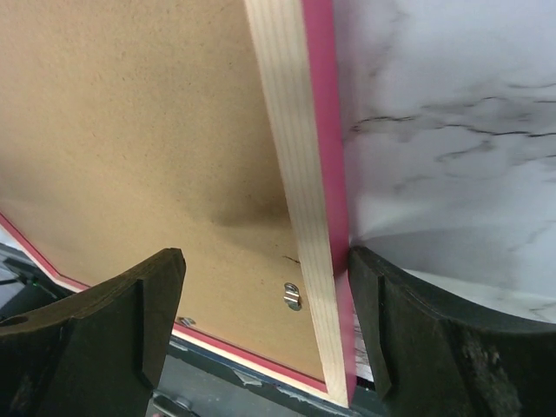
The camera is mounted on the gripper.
Query: how much farther is point <144, 136> compared to point <418, 403>
Result: 8.0 cm.
Query: Which is farther away in this picture, point <327, 154> or point <277, 356>?
Result: Point <277, 356>.
Query: What distance separates point <359, 241> from the camera?
Result: 14.3 cm.
Query: From this vantage point, how far off is point <151, 357>?
Result: 11.0 cm.
